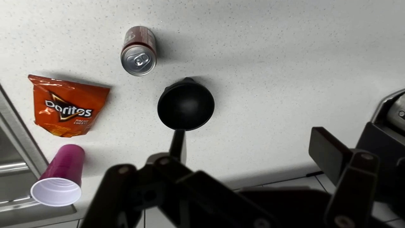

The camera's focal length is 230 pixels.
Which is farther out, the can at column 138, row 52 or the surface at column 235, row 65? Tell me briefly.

The surface at column 235, row 65 is further.

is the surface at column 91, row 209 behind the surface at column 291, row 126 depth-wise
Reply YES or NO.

NO

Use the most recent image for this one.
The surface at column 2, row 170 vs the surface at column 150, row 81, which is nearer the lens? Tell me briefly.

The surface at column 150, row 81, by the look of it.

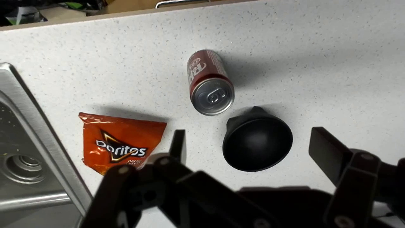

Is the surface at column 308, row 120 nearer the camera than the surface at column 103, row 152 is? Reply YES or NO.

NO

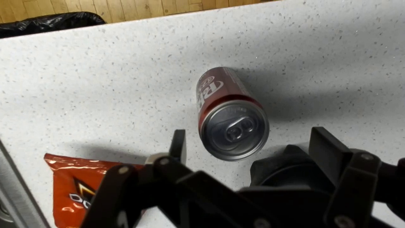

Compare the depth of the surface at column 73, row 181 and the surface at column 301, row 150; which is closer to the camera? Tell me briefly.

That would be the surface at column 73, row 181.

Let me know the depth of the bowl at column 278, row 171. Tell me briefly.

Roughly 25.6 cm.

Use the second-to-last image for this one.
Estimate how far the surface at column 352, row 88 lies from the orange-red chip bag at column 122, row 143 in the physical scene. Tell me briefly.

About 40.9 cm.

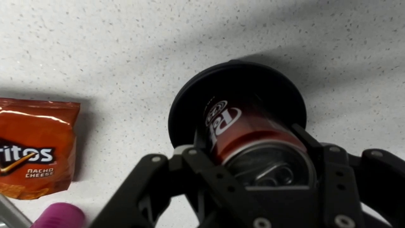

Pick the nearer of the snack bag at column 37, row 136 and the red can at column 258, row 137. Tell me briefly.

That's the red can.

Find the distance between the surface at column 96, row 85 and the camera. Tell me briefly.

It's roughly 24.7 cm from the lens.

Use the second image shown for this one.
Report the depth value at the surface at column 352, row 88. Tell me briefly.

Approximately 41.3 cm.

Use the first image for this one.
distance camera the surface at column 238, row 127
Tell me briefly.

63.1 cm from the camera.

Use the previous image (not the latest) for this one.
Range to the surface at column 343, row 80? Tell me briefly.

It's 26.9 cm away.

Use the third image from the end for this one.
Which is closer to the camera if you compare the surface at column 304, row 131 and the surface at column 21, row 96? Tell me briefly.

Pretty sure it's the surface at column 21, row 96.

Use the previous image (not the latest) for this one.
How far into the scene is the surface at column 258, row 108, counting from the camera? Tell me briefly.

17.0 cm, roughly.

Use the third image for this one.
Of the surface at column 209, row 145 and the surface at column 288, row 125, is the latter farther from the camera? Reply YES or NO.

YES

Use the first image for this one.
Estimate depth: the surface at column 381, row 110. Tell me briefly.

Somewhere near 67.1 cm.

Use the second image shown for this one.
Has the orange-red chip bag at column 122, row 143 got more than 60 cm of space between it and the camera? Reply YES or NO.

NO

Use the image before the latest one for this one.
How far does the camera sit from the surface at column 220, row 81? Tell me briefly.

That's 20.9 cm.

